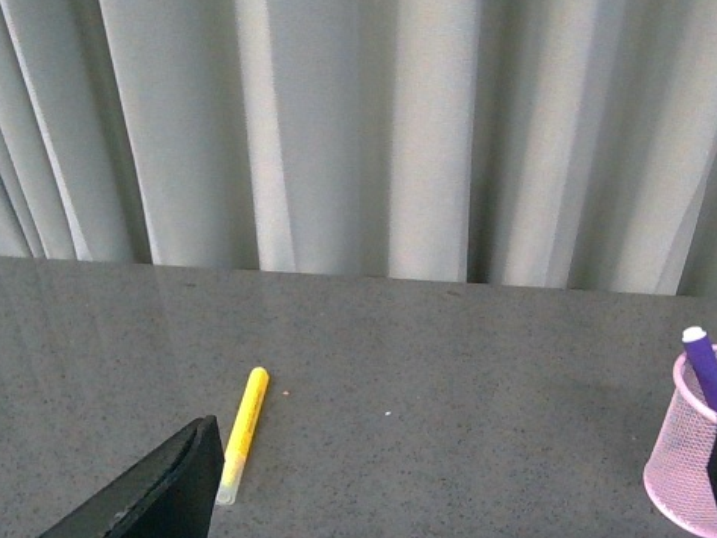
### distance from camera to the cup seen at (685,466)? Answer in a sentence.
The distance from the camera to the cup seen at (685,466) comes out to 355 millimeters.

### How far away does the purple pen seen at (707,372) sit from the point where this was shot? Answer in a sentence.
The estimated depth of the purple pen seen at (707,372) from the camera is 360 millimeters.

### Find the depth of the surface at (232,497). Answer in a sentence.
Looking through the camera, the surface at (232,497) is about 395 millimeters away.

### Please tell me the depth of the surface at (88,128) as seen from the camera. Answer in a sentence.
The surface at (88,128) sits 641 millimeters from the camera.

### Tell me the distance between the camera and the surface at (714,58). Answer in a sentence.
The z-distance from the camera to the surface at (714,58) is 527 millimeters.

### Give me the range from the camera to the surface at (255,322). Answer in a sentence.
The surface at (255,322) has a depth from the camera of 596 millimeters.

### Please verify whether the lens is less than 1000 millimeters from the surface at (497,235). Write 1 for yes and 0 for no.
1

